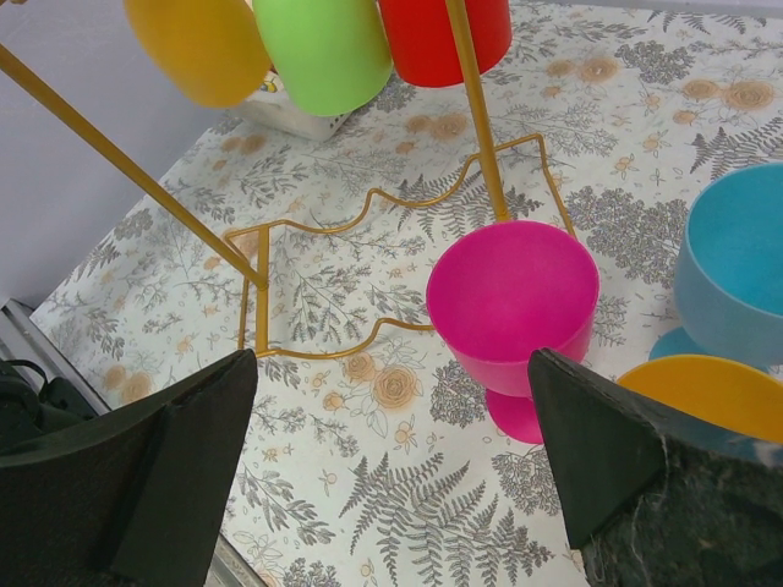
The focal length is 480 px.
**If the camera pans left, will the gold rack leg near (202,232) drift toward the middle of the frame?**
yes

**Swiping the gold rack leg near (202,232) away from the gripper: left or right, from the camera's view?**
left

